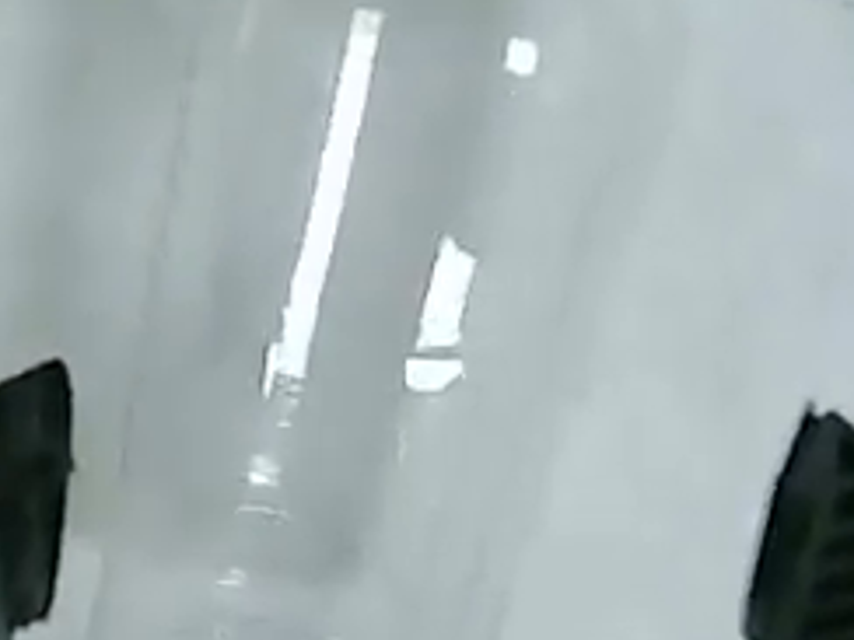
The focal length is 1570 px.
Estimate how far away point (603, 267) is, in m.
0.170
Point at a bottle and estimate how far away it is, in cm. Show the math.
Pixel: (428, 103)
Edge pixels: (162, 230), (592, 284)
Span in pixels = sqrt((592 - 162)^2 + (284 - 230)^2) = 433 px
Physical span ≈ 4.7 cm
Distance from the camera = focal length * physical span / span in pixels = 1570 * 4.7 / 433 = 17.0 cm
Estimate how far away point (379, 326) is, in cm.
17.4
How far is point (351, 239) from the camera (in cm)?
17.0
